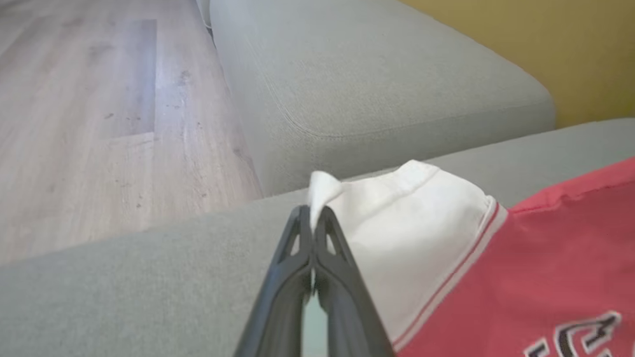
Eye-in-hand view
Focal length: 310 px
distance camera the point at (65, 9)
190.9 cm
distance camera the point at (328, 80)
53.2 cm
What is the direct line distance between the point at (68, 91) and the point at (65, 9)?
123.3 cm
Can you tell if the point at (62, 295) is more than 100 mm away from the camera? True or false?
True
